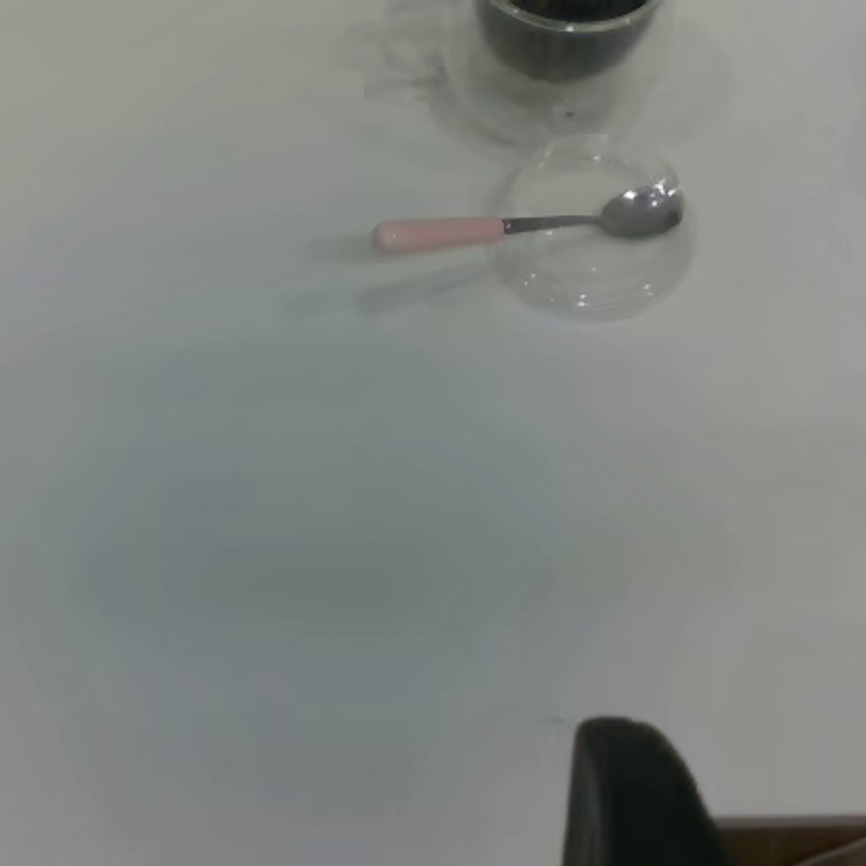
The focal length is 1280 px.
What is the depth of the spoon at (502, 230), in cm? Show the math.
True size ≈ 13.4 cm
Endpoints: (378, 248), (683, 206)
Apparent size = √((683 - 378)² + (248 - 206)²) = 308 px
Distance from the camera = focal length × true size / apparent size = 1280 × 13.4 / 308 = 55.7 cm
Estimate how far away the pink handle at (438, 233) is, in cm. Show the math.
True size ≈ 5.6 cm
Endpoints: (373, 237), (502, 231)
Apparent size = √((502 - 373)² + (237 - 231)²) = 129 px
Distance from the camera = focal length × true size / apparent size = 1280 × 5.6 / 129 = 55.6 cm
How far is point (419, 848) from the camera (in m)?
0.454
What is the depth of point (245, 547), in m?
0.503
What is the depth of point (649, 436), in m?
0.522
